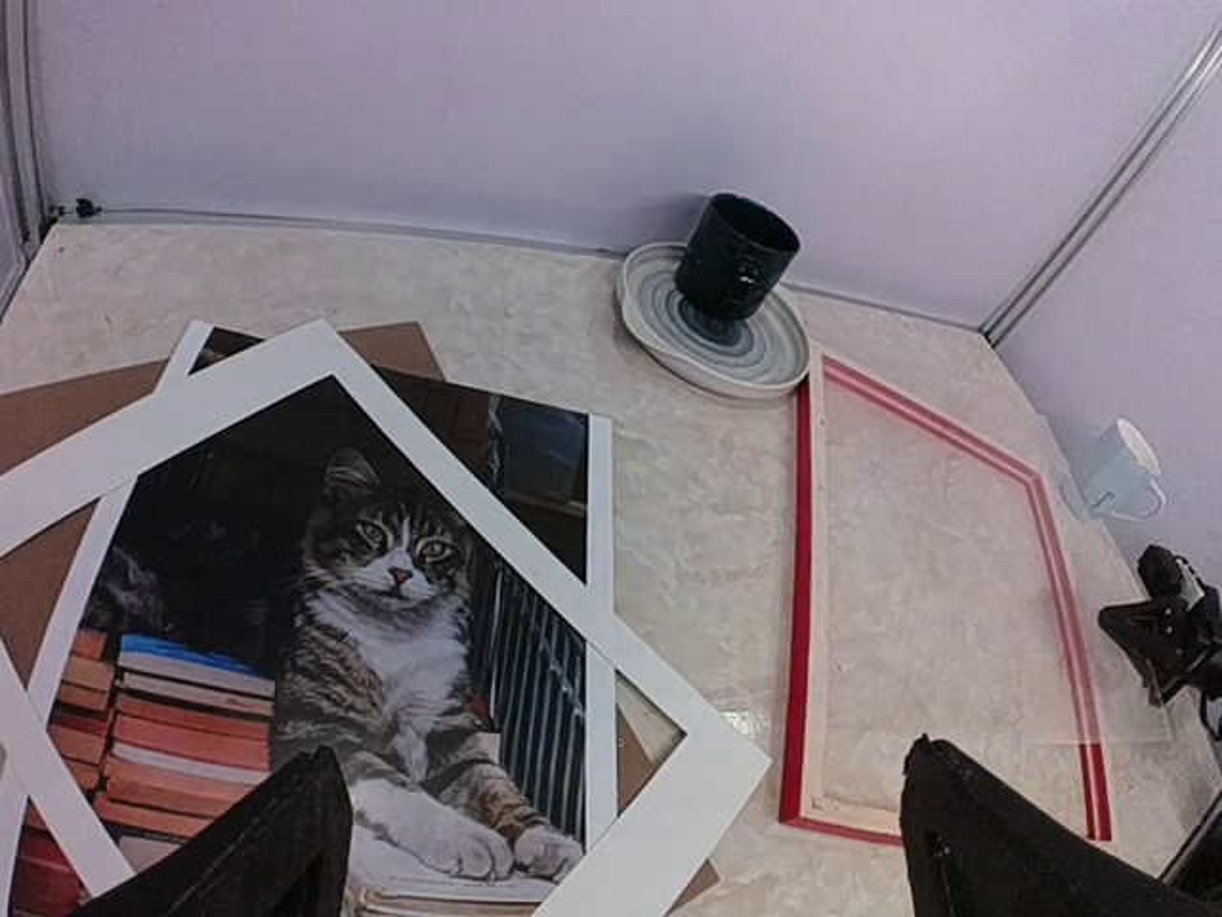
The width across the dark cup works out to three inches.
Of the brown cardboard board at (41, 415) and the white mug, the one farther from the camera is the white mug.
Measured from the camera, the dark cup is twenty-one inches away.
